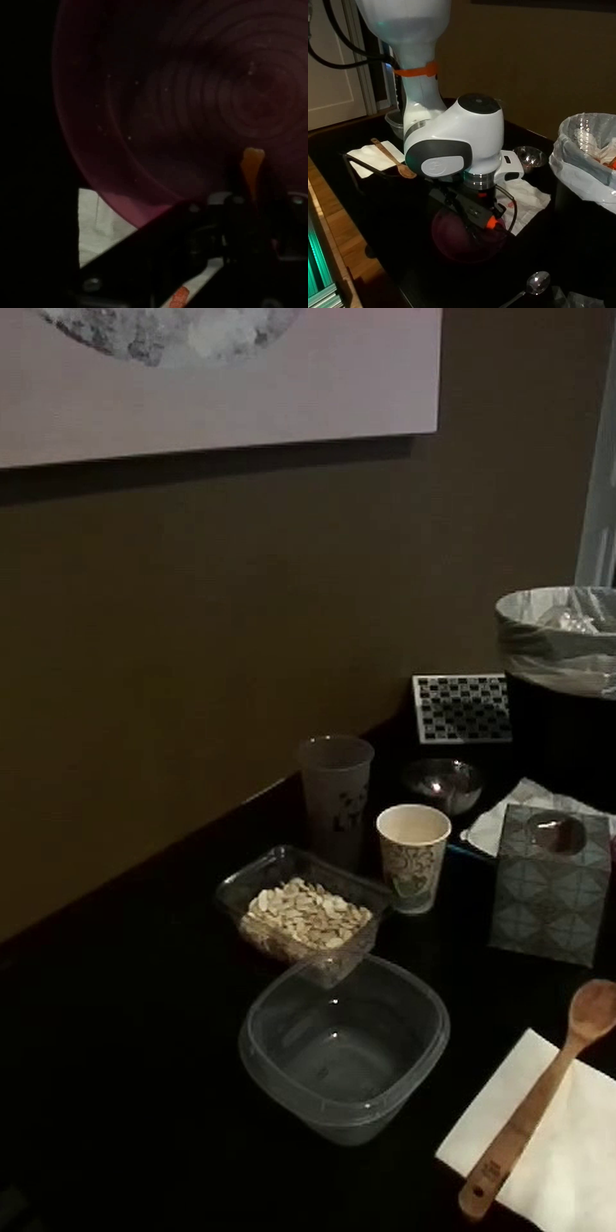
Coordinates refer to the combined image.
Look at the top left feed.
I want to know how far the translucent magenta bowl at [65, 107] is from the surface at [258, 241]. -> approx 10.9cm
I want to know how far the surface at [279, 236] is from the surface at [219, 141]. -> approx 6.0cm
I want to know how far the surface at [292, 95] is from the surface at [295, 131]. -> approx 2.0cm
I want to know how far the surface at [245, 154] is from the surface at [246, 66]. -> approx 4.6cm
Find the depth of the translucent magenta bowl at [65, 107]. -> Maybe 15.5cm.
